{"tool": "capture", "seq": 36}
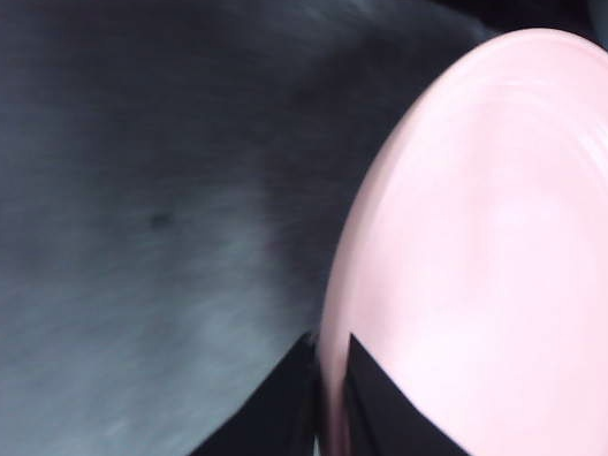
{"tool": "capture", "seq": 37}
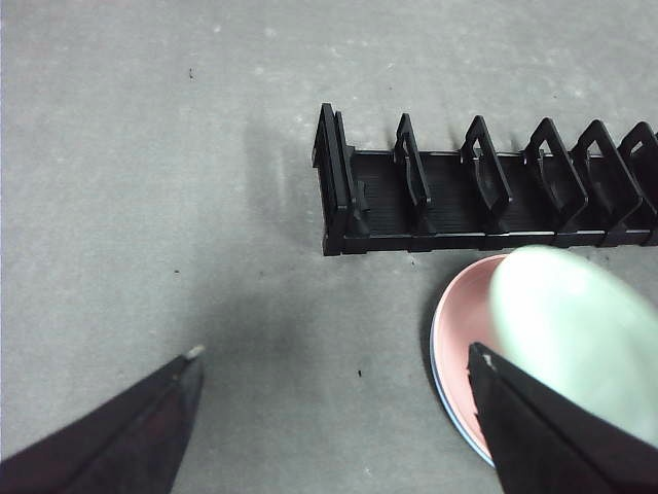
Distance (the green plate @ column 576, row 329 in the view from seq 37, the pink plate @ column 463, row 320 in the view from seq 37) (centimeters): 9.0
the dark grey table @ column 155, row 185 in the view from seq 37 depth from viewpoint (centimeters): 44.4
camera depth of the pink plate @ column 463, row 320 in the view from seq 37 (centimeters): 41.1
